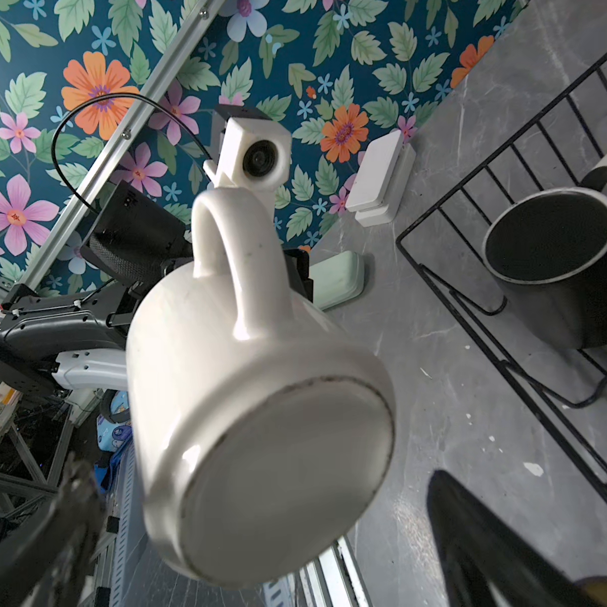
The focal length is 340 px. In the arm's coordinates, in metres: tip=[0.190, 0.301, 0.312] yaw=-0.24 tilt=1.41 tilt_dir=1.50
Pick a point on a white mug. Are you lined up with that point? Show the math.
White mug: pixel (263, 407)
Where the gripper would land, going straight down: (256, 487)
Offset right in the image ≈ 0.021 m
Offset up in the image ≈ 0.006 m
Image right, in the arm's axes = (cos(yaw), sin(yaw)) = (cos(-0.24), sin(-0.24)) = (0.971, -0.238)
Image up, in the arm's axes = (-sin(yaw), cos(yaw)) = (0.238, 0.971)
Move = offset right * image right + offset up * image up = 0.021 * (0.971, -0.238) + 0.006 * (0.238, 0.971) = (0.022, 0.001) m
Goal = tip + move = (0.190, 0.301) + (0.022, 0.001) = (0.212, 0.302) m
Length of the move = sqrt(0.022^2 + 0.001^2) = 0.022 m
Lined up (within 0.02 m)? 0.022 >= 0.02, so no
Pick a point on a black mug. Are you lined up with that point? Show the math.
Black mug: pixel (557, 254)
Where the gripper would land, going straight down: (256, 487)
Offset right in the image ≈ 0.124 m
Offset up in the image ≈ 0.154 m
Image right, in the arm's axes = (cos(yaw), sin(yaw)) = (cos(-0.24), sin(-0.24)) = (0.971, -0.238)
Image up, in the arm's axes = (-sin(yaw), cos(yaw)) = (0.238, 0.971)
Move = offset right * image right + offset up * image up = 0.124 * (0.971, -0.238) + 0.154 * (0.238, 0.971) = (0.157, 0.120) m
Goal = tip + move = (0.190, 0.301) + (0.157, 0.120) = (0.347, 0.421) m
Length of the move = sqrt(0.157^2 + 0.120^2) = 0.198 m
Lined up (within 0.02 m)? 0.198 >= 0.02, so no
